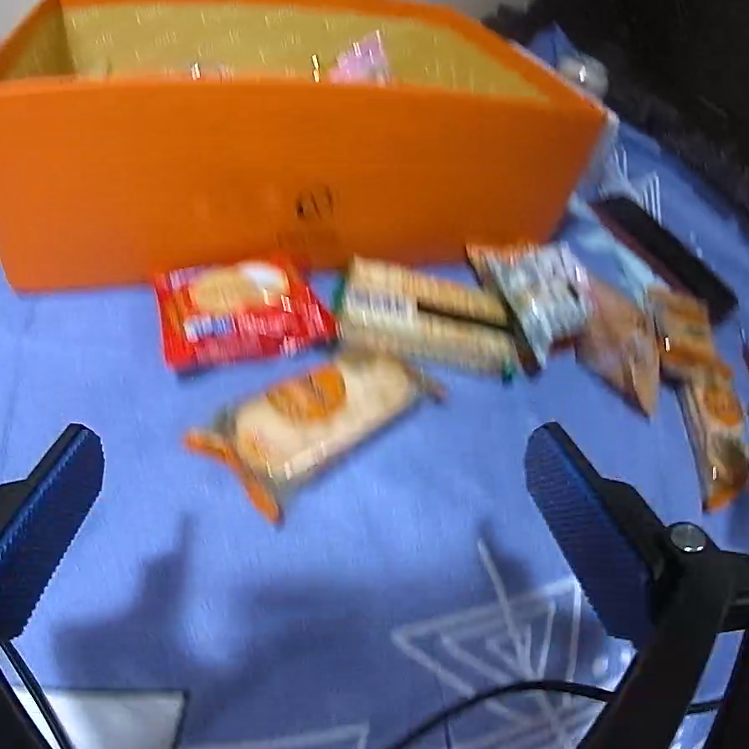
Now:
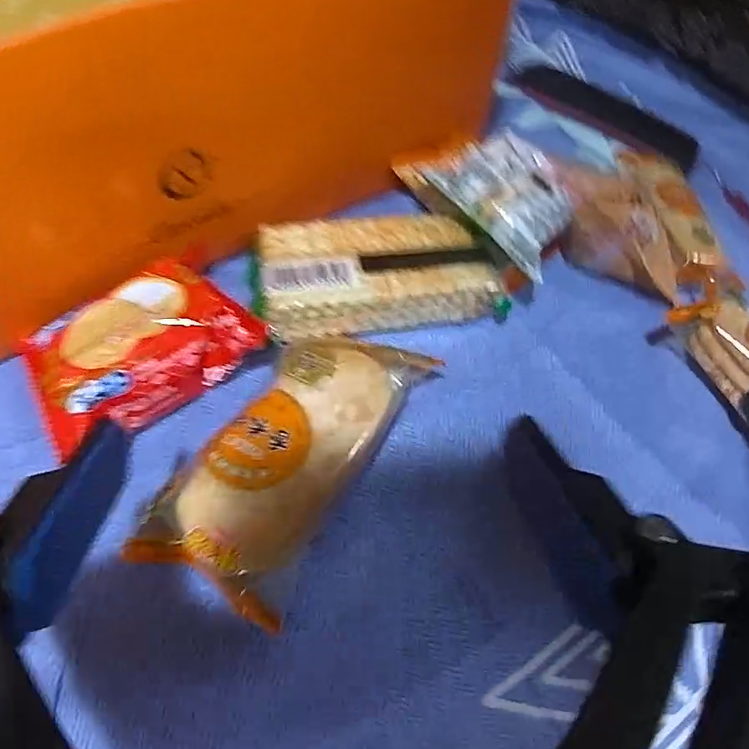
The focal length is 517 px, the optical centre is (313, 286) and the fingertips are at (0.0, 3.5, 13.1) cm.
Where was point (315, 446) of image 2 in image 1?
[344, 414]
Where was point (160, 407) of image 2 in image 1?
[245, 353]
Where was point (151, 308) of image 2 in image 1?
[262, 284]
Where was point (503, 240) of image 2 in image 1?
[526, 324]
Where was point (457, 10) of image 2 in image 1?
[551, 140]
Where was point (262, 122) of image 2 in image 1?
[381, 183]
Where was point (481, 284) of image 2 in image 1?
[500, 351]
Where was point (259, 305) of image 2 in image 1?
[336, 310]
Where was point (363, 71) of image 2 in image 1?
[466, 168]
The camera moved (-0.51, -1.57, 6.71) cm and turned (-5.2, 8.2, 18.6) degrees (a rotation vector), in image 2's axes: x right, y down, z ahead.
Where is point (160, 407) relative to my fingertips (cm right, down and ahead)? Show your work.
Same point in image 1: (245, 353)
Lens distortion: small
With the camera's turn undone = (245, 353) rotated by (5.2, -8.2, -18.6) degrees = (188, 338)
Shift in y = 338 - 407 = -69 px
Pixels from centre = 338 - 286 = 52 px
Depth = (focal length · move down - pixels from centre · move ahead) / shift = (517 · (-1.57) - 52 · 6.71) / (-69) = (-811.69 - 348.92) / (-69) = -1160.61 / (-69) = 16.8 cm
Right of the camera ≈ -5.3 cm
Down from the camera ≈ 4.2 cm
From the fingertips = (right, down, depth) - fingertips = (-5.3, 4.2, 16.8) - (0.0, 3.5, 13.1) = (-5.3, 0.7, 3.7) cm
Between the fingers? no
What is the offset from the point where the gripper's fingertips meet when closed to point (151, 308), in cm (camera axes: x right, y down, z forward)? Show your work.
Same point in image 1: (262, 284)
Lens distortion: small
With the camera's turn undone = (262, 284) rotated by (5.2, -8.2, -18.6) degrees = (181, 266)
Shift in y = 266 - 308 = -42 px
Pixels from centre = 266 - 286 = -20 px
Depth = (focal length · move down - pixels from centre · move ahead) / shift = (517 · (-1.57) - (-20) · 6.71) / (-42) = (-811.69 - (-134.2)) / (-42) = -677.49 / (-42) = 16.1 cm
Right of the camera ≈ -5.2 cm
Down from the camera ≈ 0.7 cm
From the fingertips = (right, down, depth) - fingertips = (-5.2, 0.7, 16.1) - (0.0, 3.5, 13.1) = (-5.2, -2.8, 3.0) cm
Between the fingers? no
